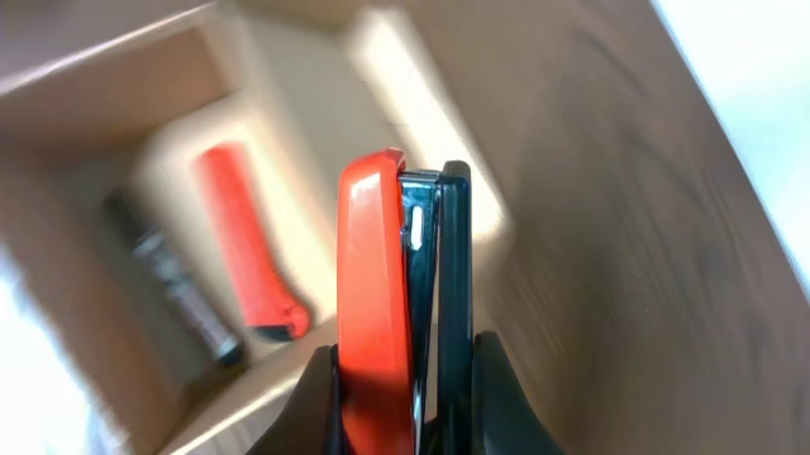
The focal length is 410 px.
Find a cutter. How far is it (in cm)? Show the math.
Pixel: (247, 240)
Edge pixels: (207, 151), (287, 341)
Size in the image = √((287 − 207)² + (341 − 151)²) = 206 px
Actual size ≈ 14.9 cm
Depth = focal length × actual size ÷ size in the image = 410 × 14.9 ÷ 206 = 29.7 cm
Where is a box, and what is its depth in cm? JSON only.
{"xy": [151, 114], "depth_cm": 27.7}
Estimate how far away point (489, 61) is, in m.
0.355
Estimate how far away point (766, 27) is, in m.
0.304
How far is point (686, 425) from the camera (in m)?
0.368
